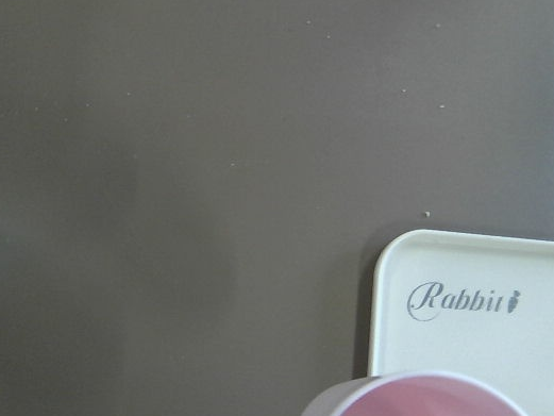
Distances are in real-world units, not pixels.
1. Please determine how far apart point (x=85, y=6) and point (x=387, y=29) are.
21.2 cm or so.
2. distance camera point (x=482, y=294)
36.1 cm, roughly.
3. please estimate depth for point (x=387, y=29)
37.1 cm, roughly.
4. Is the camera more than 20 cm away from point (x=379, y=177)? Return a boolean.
True
